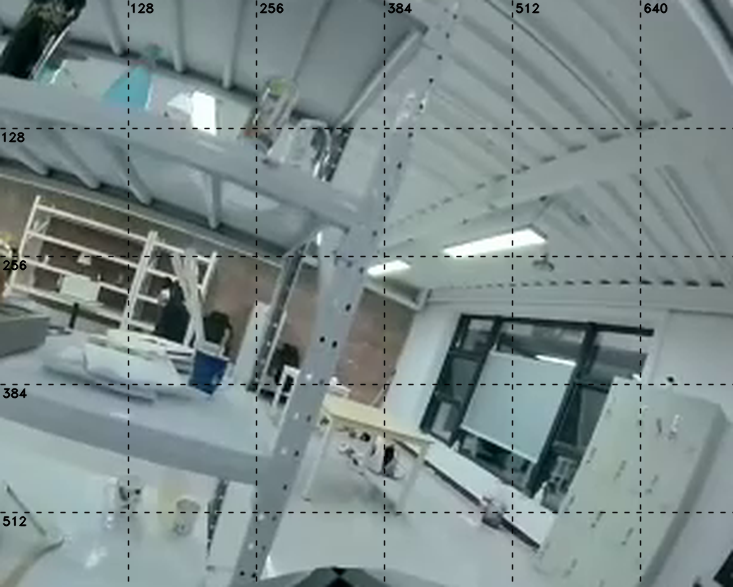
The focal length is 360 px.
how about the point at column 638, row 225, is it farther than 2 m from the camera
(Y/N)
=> Y
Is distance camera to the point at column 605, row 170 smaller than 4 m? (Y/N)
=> Y
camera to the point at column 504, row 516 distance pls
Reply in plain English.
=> About 3.37 m from the camera.
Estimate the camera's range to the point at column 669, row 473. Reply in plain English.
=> The camera is 1.99 m from the point at column 669, row 473.
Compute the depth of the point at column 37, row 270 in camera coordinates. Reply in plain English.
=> I'd say 4.14 m.
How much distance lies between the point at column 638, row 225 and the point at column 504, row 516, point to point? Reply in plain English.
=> Just about 3.15 m.
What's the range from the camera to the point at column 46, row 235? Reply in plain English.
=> I'd say 4.25 m.
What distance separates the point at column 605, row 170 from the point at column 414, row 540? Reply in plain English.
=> roughly 2.88 m
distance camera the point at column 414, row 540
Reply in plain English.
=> That's 2.38 m.
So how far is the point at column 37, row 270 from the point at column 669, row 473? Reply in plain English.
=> Close to 7.43 m.
